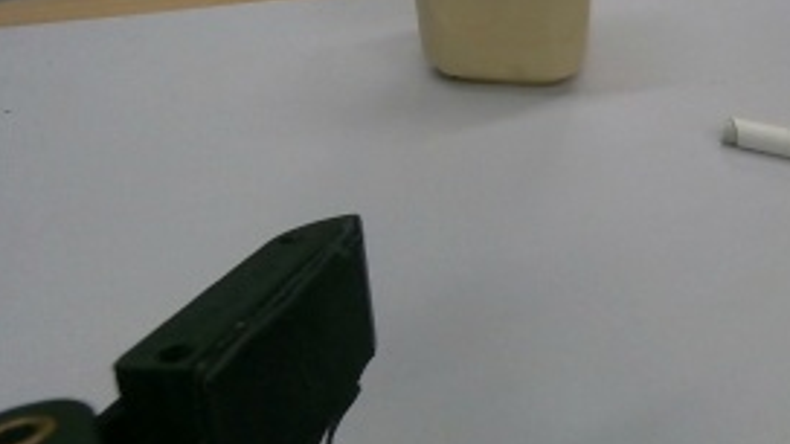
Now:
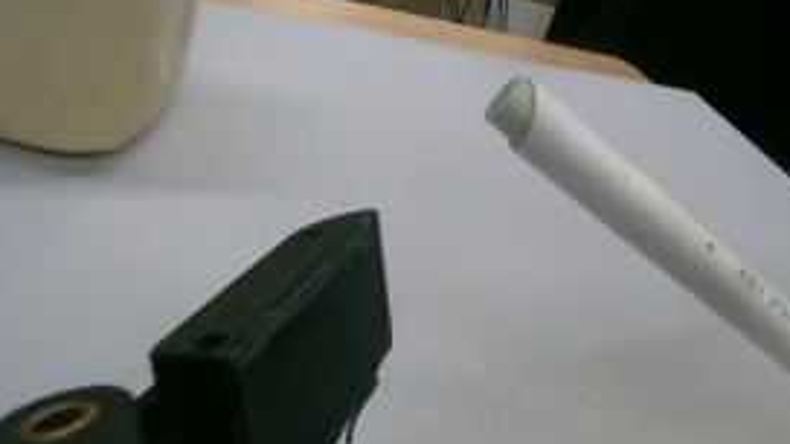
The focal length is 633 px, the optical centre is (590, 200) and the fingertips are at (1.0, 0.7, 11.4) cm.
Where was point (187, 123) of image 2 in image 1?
[596, 46]
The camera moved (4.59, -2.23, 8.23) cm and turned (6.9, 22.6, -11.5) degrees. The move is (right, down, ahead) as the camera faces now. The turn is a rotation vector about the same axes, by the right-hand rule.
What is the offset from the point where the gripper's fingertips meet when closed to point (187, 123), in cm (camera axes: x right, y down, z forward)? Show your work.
Same point in image 1: (596, 46)
Lens distortion: small
Without the rotation = (596, 46) rotated by (-6.9, -22.6, 11.5) degrees = (364, 96)
Parallax in x = 364 - 187 = 177 px
Pixels from centre = 364 - 590 = -226 px
Depth = (focal length * move right - pixels from centre * move ahead) / parallax = (633 * 4.59 - (-226) * 8.23) / 177 = (2905.47 - (-1859.98)) / 177 = 4765.45 / 177 = 26.9 cm
Right of the camera: about -17.3 cm
Down from the camera: about -3.3 cm
Offset = (right, down, depth) - fingertips = (-17.3, -3.3, 26.9) - (1.0, 0.7, 11.4) = (-18.3, -4.0, 15.5) cm
Between the fingers? no
